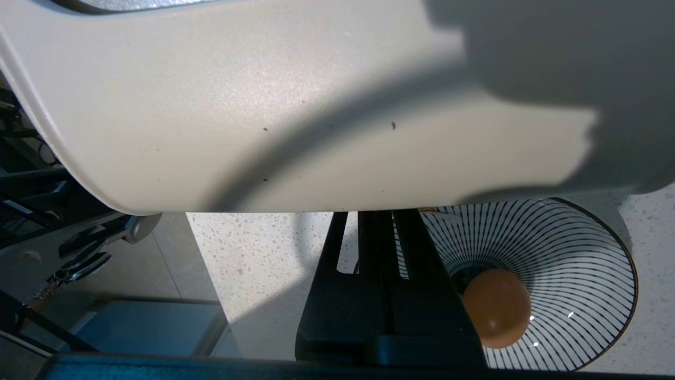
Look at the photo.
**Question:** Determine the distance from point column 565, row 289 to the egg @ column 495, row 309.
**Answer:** 0.059 meters.

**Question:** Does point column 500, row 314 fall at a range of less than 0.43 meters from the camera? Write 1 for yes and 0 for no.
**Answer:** 1

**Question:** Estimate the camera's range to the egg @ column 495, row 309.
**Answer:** 0.201 meters.

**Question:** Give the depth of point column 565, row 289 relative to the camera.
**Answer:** 0.221 meters.

